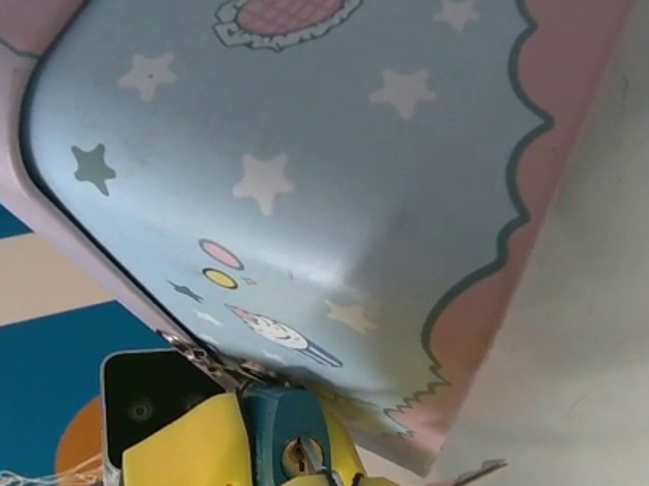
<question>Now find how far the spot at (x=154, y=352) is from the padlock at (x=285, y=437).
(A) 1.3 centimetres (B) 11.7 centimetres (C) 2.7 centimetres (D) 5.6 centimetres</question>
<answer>(B) 11.7 centimetres</answer>
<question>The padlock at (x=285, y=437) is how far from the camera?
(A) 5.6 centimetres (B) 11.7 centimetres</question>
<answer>(B) 11.7 centimetres</answer>
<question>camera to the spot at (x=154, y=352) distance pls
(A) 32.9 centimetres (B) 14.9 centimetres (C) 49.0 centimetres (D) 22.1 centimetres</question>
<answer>(D) 22.1 centimetres</answer>
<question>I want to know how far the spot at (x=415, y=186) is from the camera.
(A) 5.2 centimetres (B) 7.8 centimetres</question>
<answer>(B) 7.8 centimetres</answer>
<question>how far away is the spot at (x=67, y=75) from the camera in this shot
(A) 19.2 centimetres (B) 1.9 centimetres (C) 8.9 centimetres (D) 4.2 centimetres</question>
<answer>(C) 8.9 centimetres</answer>
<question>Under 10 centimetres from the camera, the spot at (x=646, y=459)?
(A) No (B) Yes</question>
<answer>(A) No</answer>
